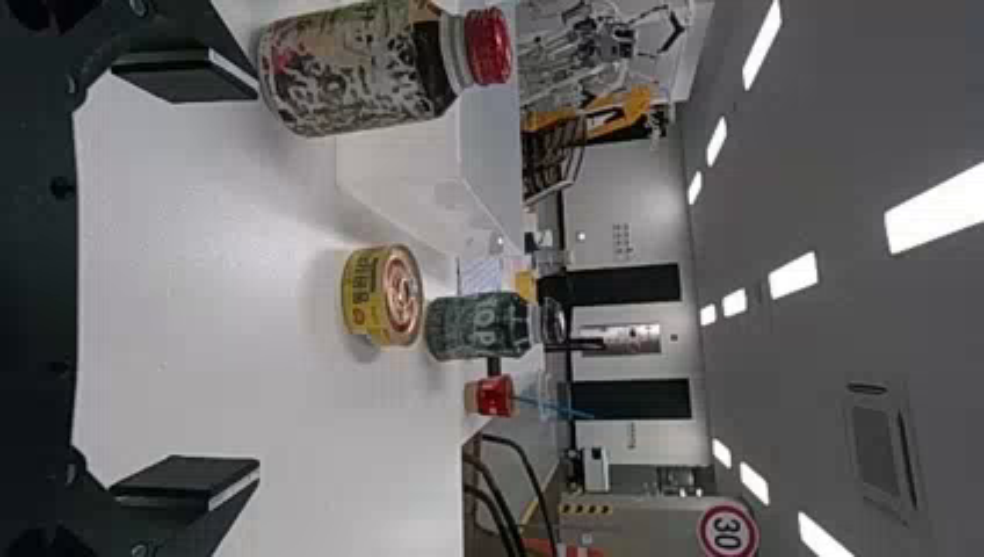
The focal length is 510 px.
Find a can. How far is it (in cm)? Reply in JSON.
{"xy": [381, 277], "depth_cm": 46.4}
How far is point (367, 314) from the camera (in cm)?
47.0
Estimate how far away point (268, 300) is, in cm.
37.5
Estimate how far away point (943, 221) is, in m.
2.617
